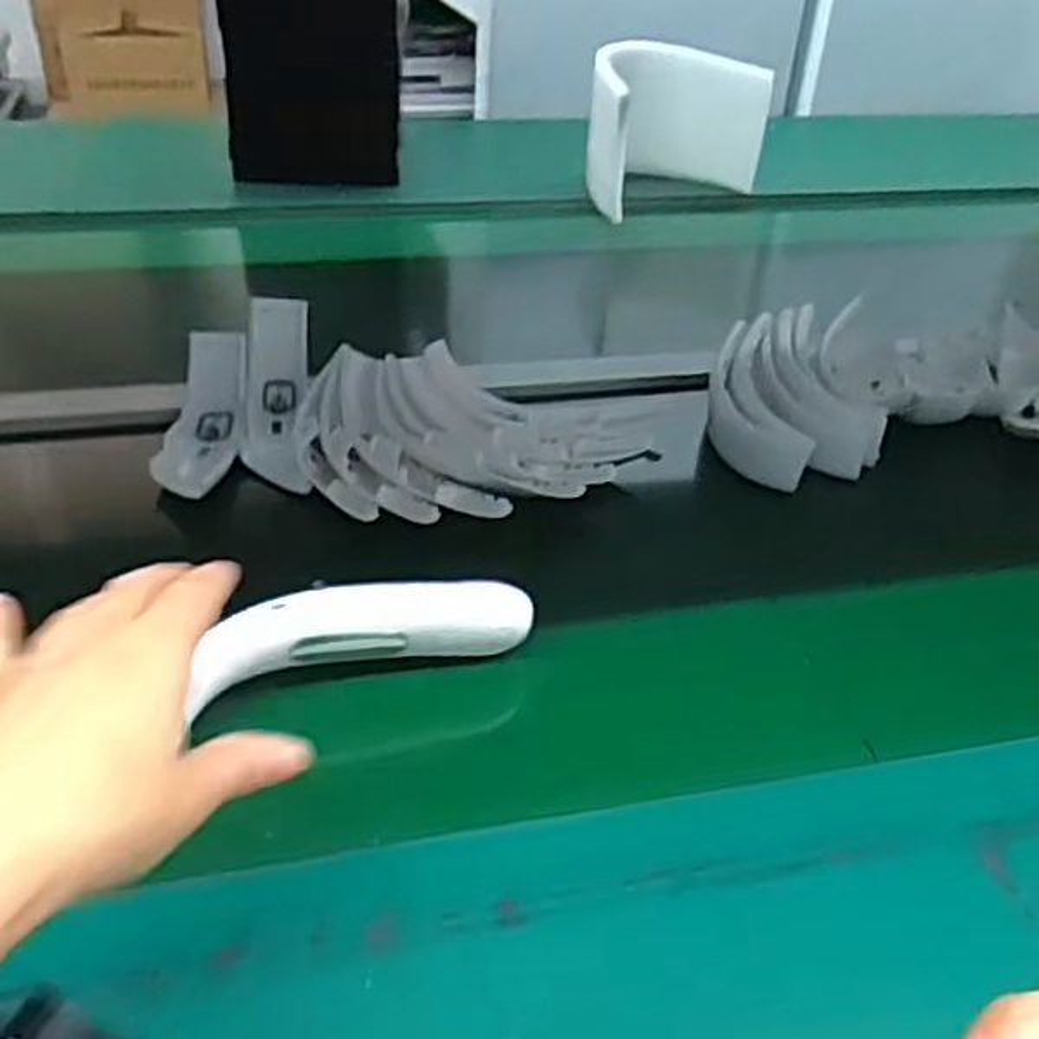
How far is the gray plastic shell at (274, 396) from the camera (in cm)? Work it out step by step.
Edges: (273, 298), (276, 486)
True size ≈ 13.3 cm
Size in the image = √((276 − 273)² + (486 − 298)²) = 188 px
Focal length ≈ 1010 px
Distance from the camera = focal length × true size ÷ size in the image = 1010 × 13.3 ÷ 188 = 71.5 cm
